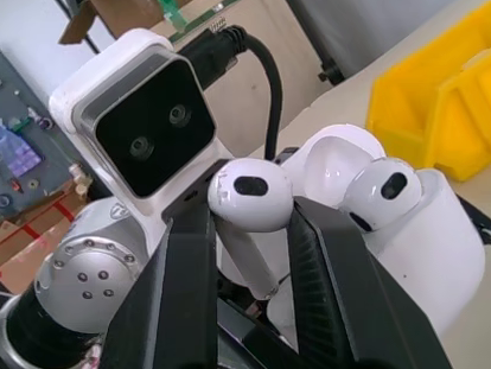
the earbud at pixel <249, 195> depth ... 9.4 cm
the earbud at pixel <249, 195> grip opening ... 1.8 cm
